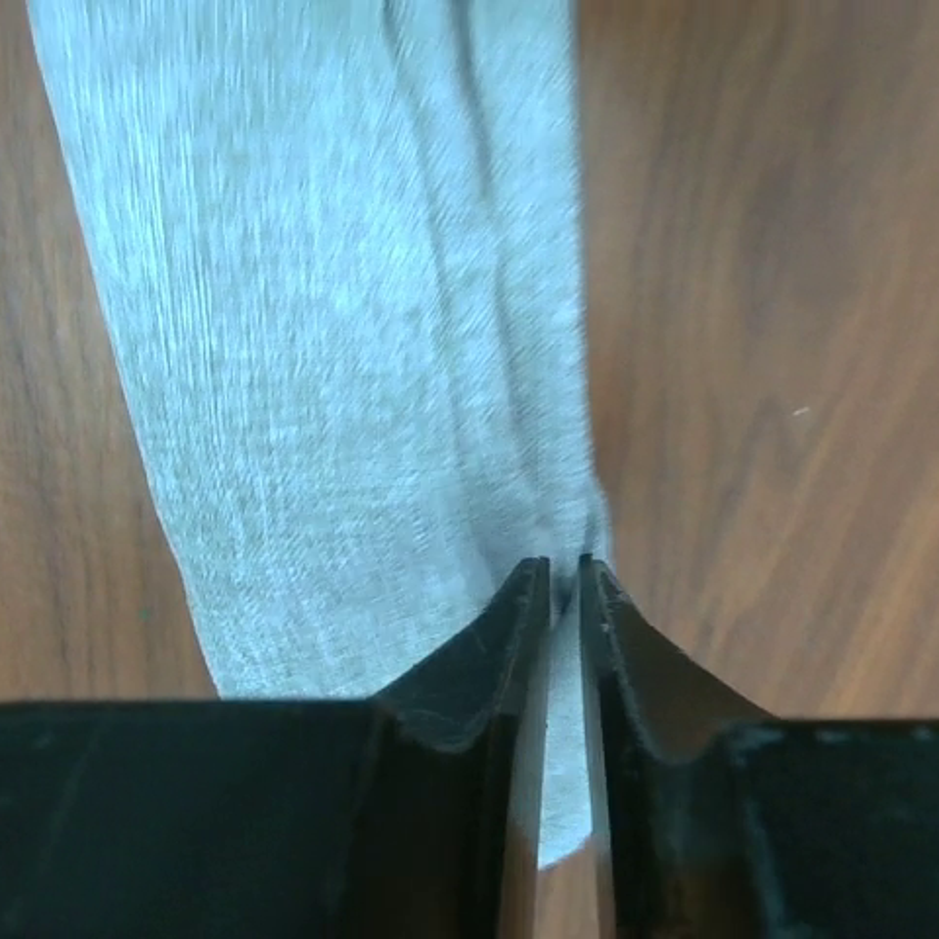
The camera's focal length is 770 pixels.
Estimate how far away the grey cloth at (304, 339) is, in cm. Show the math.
Physical size: about 9.5 cm
Edge pixels: (115, 353), (579, 321)
Size in the image = sqrt((579 - 115)^2 + (353 - 321)^2) = 465 px
Distance from the camera = focal length * physical size / size in the image = 770 * 9.5 / 465 = 15.7 cm
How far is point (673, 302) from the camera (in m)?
0.172
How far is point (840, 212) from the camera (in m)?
0.171
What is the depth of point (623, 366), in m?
0.175
